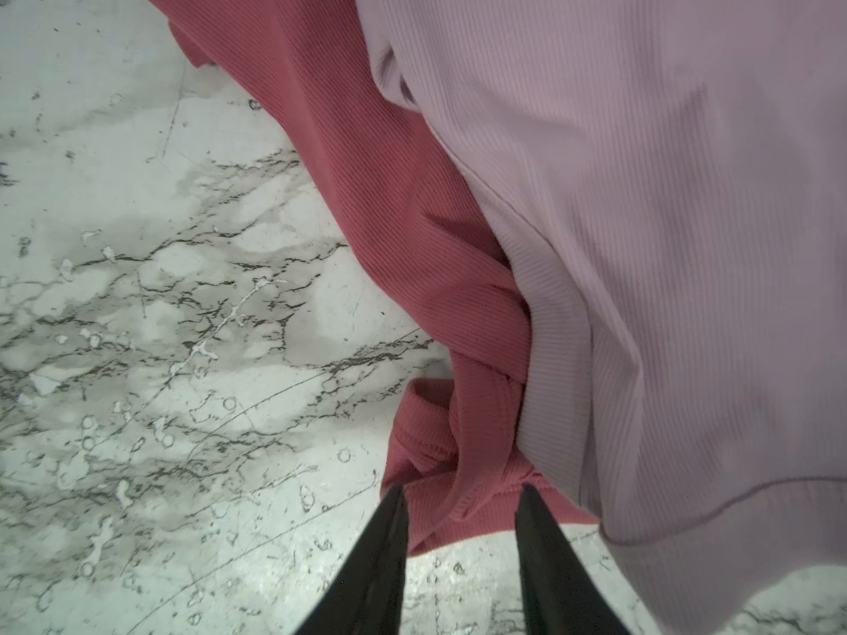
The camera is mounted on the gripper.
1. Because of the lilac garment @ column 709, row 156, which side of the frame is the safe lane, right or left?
left
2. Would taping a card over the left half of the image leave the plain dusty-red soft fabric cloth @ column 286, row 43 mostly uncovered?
no
